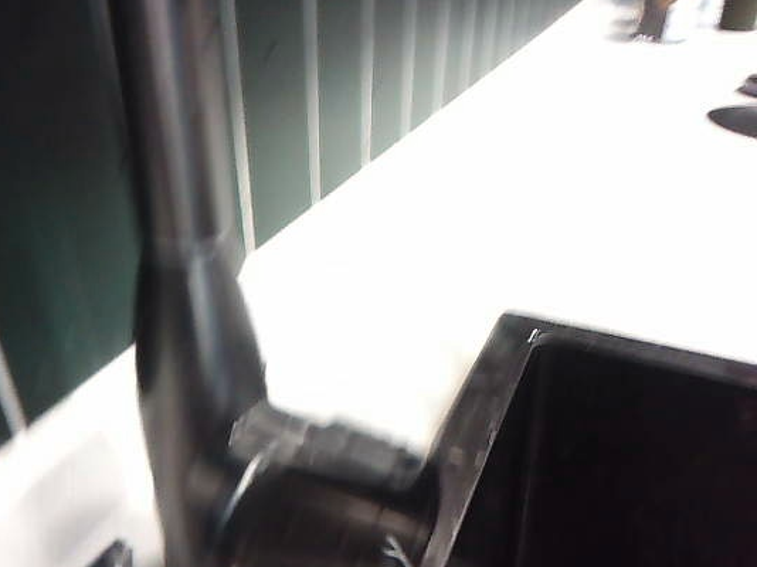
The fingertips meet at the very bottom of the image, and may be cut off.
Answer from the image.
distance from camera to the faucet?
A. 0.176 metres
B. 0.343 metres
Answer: A
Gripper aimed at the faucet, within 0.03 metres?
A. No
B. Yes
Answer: A
